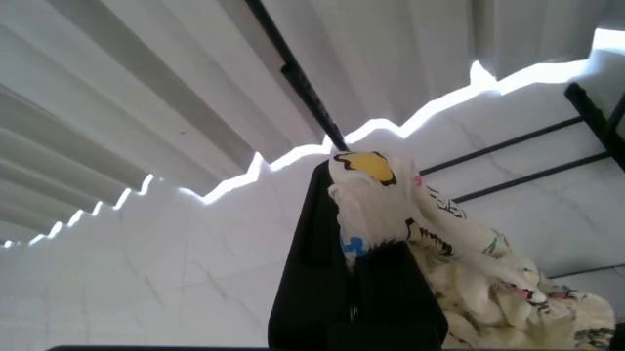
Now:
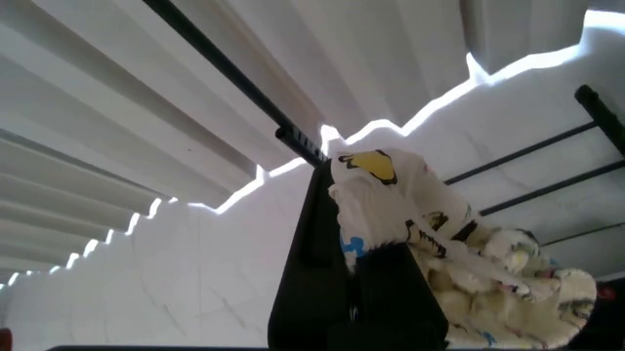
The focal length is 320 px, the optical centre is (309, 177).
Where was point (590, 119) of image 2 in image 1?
[577, 114]
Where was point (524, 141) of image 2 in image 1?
[514, 132]
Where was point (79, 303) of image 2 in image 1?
[58, 274]
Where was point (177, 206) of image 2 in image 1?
[168, 186]
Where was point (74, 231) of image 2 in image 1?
[63, 199]
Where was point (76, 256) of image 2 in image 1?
[61, 225]
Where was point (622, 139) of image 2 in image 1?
[606, 133]
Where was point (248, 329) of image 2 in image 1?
[230, 301]
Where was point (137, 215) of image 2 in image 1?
[128, 190]
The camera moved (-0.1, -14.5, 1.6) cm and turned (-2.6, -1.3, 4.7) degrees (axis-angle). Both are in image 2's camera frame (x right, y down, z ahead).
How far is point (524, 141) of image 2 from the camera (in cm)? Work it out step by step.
In image 1: (514, 132)
Lens distortion: small
With the camera's turn undone = (514, 132) rotated by (2.6, 1.3, -4.7) degrees = (521, 99)
Disparity in y = 99 - 141 = -42 px
Pixels from centre = 99 - 177 = -78 px
Depth = (focal length · move down - pixels from centre · move ahead) / disparity = (320 · (-14.5) - (-78) · 1.6) / (-42) = (-4640 - (-124.8)) / (-42) = -4515.2 / (-42) = 107.5 cm
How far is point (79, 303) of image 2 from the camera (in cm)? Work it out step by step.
In image 1: (58, 274)
Lens distortion: small
With the camera's turn undone = (58, 274) rotated by (2.6, 1.3, -4.7) degrees = (81, 276)
Disparity in y = 276 - 303 = -27 px
Pixels from centre = 276 - 177 = 99 px
Depth = (focal length · move down - pixels from centre · move ahead) / disparity = (320 · (-14.5) - 99 · 1.6) / (-27) = (-4640 - 158.4) / (-27) = -4798.4 / (-27) = 177.7 cm
